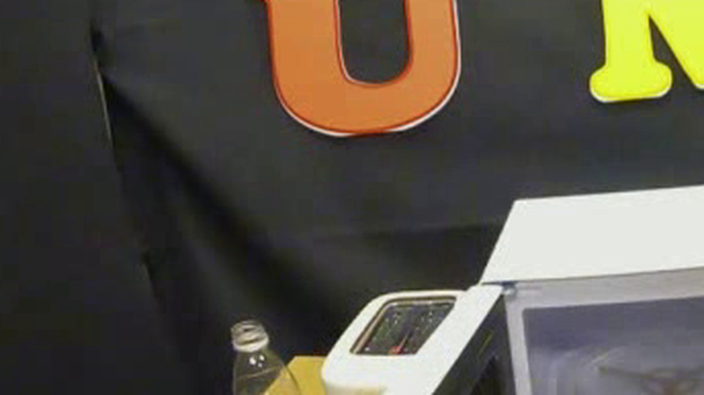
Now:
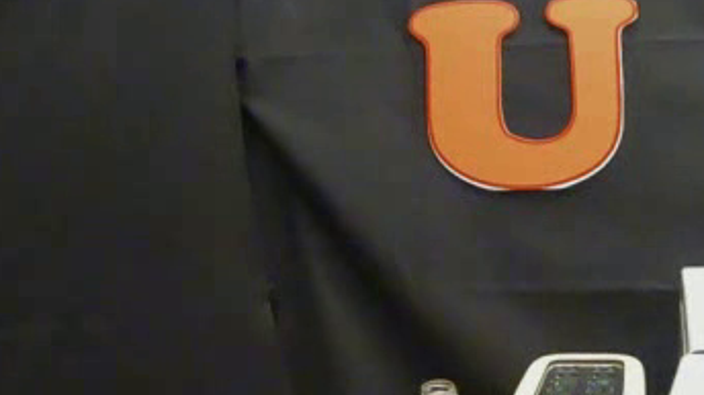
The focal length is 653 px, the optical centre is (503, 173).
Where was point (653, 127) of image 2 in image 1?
[494, 64]
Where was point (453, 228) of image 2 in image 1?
[304, 176]
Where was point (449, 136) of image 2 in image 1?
[294, 86]
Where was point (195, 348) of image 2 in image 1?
[79, 313]
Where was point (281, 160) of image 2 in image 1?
[141, 126]
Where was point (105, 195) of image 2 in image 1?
out of view
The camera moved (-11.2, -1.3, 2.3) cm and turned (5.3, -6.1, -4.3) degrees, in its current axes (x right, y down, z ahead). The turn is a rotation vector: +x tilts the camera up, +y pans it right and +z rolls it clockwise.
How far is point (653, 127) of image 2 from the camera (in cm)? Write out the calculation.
In image 1: (494, 64)
Lens distortion: too large to triangulate
Depth ~ 83.3 cm
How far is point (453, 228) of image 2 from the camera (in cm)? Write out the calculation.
In image 1: (304, 176)
Lens distortion: too large to triangulate
Depth ~ 84.8 cm
